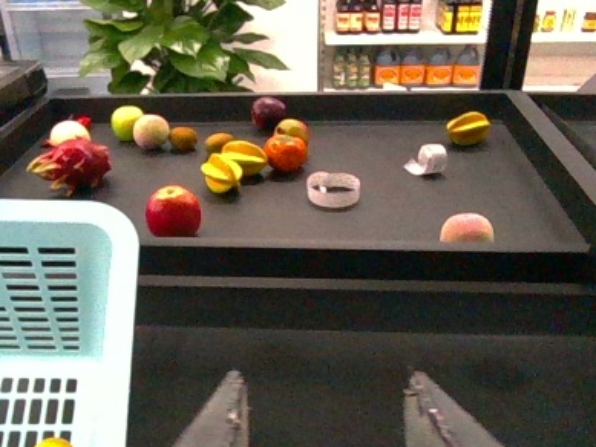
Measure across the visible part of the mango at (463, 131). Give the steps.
True span ≈ 9.0 cm
Opposite edges: (450, 138), (487, 120)
Span in the image = √((487 - 450)² + (138 - 120)²) = 41 px
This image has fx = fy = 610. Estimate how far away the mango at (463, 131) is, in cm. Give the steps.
Distance = focal length · true span / span in the image = 610 · 9.0 / 41 = 133.9 cm
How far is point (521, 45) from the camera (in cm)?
176.6
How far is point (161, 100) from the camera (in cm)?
154.7
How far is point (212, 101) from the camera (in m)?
1.540
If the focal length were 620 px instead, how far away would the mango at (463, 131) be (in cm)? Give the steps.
Distance = focal length · true span / span in the image = 620 · 9.0 / 41 = 136.1 cm
